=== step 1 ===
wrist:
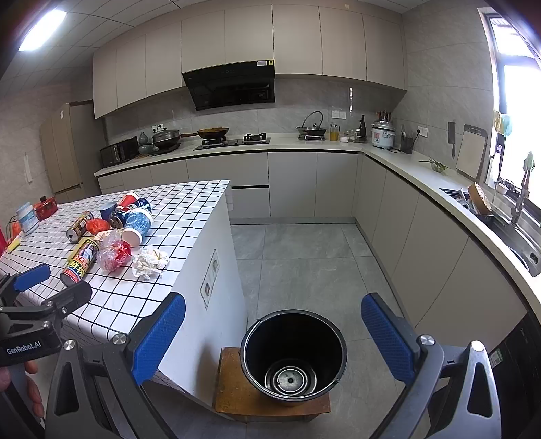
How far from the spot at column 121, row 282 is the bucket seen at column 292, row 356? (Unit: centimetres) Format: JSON {"value_cm": 52.7}
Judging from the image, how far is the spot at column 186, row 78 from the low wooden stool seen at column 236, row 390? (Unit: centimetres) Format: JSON {"value_cm": 229.9}
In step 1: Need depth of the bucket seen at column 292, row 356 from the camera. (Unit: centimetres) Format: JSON {"value_cm": 55.2}
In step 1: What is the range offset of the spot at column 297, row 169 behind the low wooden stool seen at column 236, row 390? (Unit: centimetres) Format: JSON {"value_cm": 134.9}
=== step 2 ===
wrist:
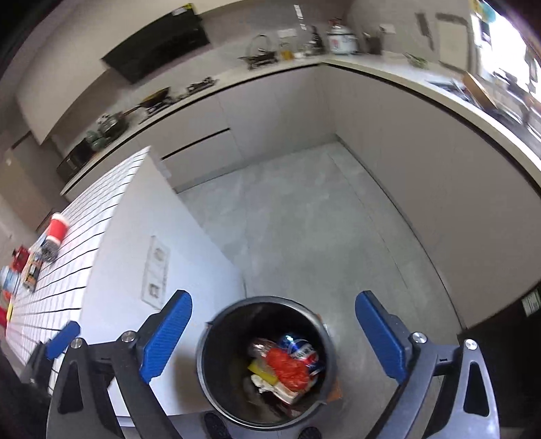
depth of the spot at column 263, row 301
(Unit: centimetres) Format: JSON {"value_cm": 33.9}
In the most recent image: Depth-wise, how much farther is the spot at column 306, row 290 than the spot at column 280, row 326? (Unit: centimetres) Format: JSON {"value_cm": 57.6}
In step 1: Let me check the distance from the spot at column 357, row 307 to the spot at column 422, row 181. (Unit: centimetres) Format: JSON {"value_cm": 86.7}
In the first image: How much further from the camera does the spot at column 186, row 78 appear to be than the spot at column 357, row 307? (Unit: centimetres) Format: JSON {"value_cm": 38.0}
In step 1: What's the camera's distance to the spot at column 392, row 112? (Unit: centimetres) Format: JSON {"value_cm": 187.8}
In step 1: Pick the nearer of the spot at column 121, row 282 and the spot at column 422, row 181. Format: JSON {"value": "spot at column 121, row 282"}
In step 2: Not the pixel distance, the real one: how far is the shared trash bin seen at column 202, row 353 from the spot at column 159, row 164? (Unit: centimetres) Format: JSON {"value_cm": 56.3}
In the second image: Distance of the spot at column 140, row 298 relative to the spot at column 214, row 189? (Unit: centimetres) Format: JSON {"value_cm": 149.9}
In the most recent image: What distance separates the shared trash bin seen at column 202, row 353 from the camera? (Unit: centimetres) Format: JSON {"value_cm": 29.8}
